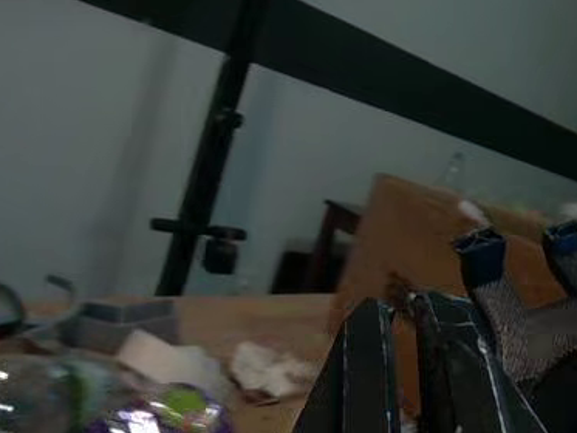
pixel (302, 375) range from camera:
51.2 centimetres.
depth of pixel (435, 237):
50.5 centimetres.
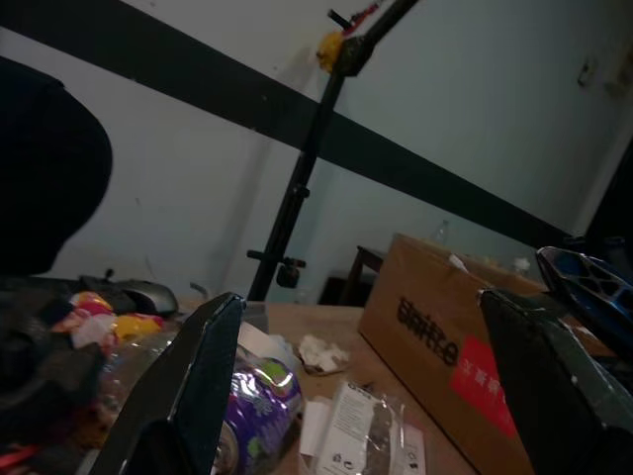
pixel (448, 321) range from camera:
47.0 centimetres.
depth of pixel (199, 329):
8.5 centimetres.
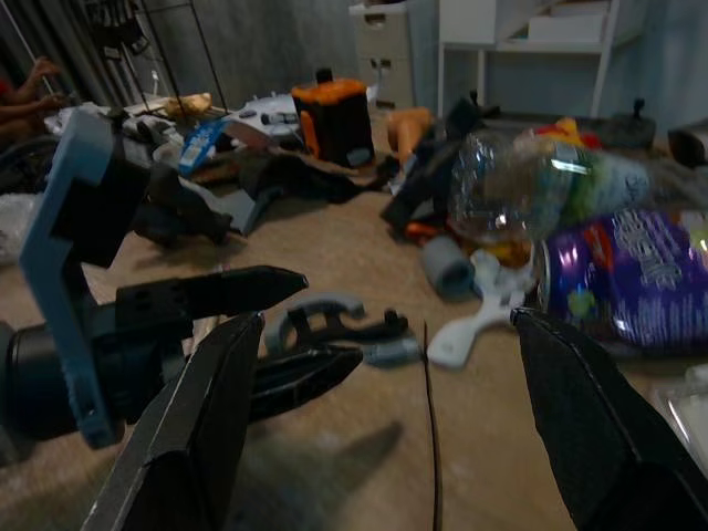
pixel (458, 392) range from camera:
24.9 centimetres.
depth of pixel (503, 413):
23.6 centimetres.
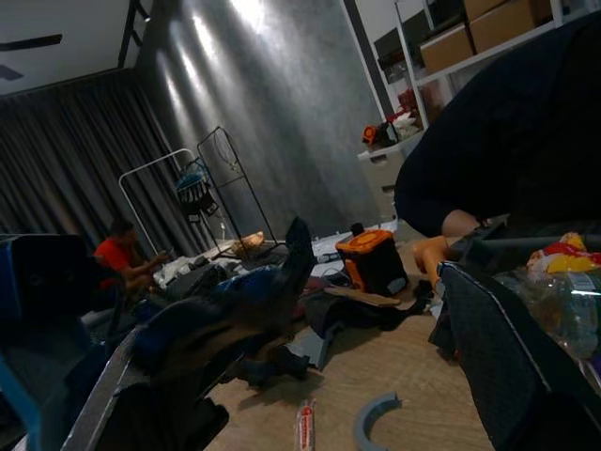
pixel (377, 242) range from camera:
51.6 centimetres.
depth of pixel (28, 362):
17.2 centimetres.
